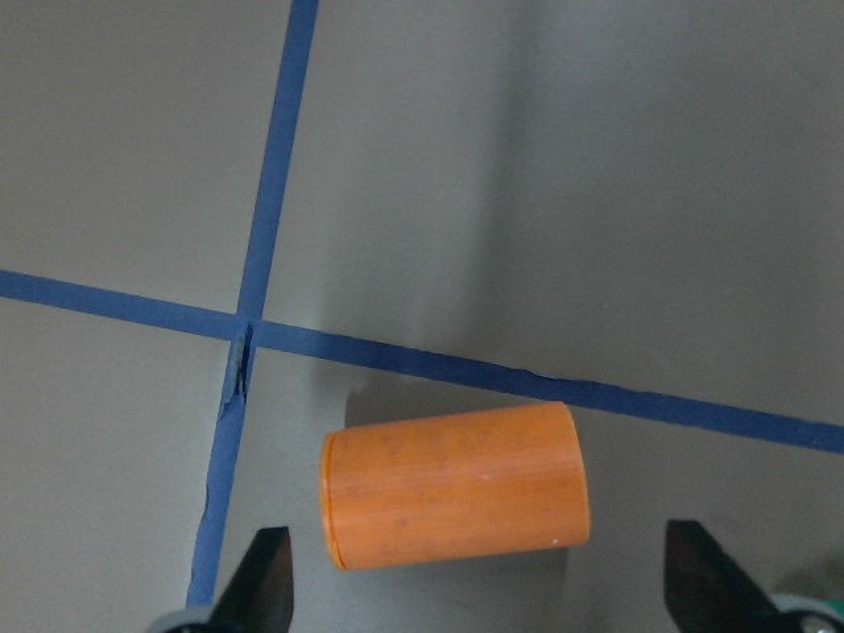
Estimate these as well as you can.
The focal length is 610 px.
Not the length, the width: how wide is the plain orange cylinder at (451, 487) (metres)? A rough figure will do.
Maybe 0.04 m.
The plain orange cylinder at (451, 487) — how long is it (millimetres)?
About 79 mm.
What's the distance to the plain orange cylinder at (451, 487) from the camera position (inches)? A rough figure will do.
7 in or so.
